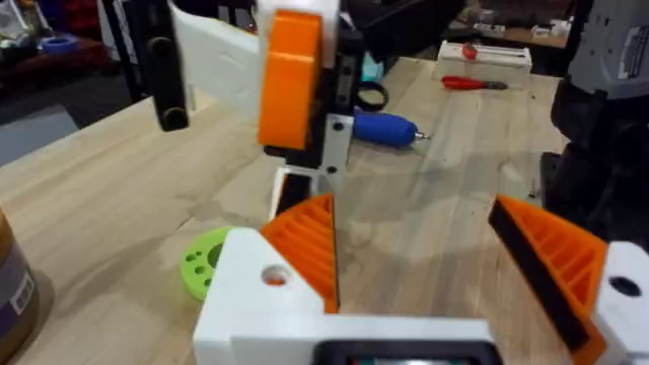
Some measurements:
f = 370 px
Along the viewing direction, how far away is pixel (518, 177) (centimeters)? 51.3 cm or so.
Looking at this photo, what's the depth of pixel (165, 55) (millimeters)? It's roughly 296 mm from the lens.
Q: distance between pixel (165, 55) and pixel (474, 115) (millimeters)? My estimate is 551 mm.
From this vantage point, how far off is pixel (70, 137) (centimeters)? Looks like 59.1 cm.
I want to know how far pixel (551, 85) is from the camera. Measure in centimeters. About 79.3 cm.
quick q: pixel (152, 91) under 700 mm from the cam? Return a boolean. True
